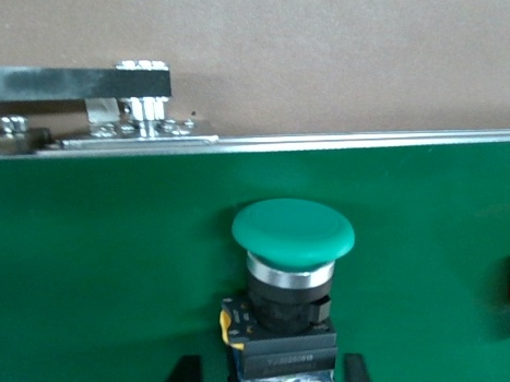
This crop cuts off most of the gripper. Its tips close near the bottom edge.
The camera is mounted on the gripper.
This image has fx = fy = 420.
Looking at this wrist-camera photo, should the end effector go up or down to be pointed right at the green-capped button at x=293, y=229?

up

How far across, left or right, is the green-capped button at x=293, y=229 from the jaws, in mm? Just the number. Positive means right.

+8

